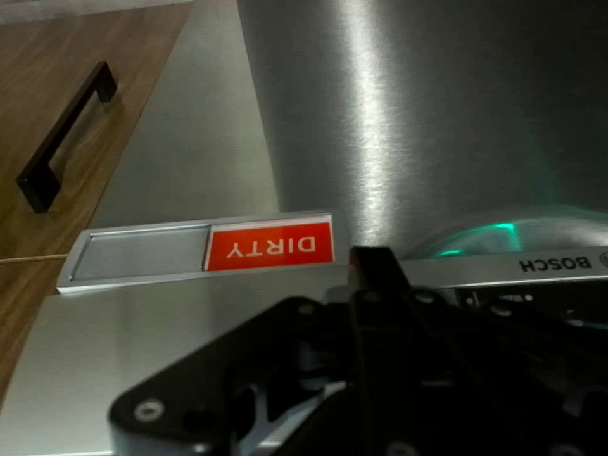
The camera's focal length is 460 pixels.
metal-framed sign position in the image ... 148,250
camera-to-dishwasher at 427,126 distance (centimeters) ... 38
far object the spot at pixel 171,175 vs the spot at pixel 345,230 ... spot at pixel 171,175
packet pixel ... not in frame
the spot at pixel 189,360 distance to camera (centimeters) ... 10
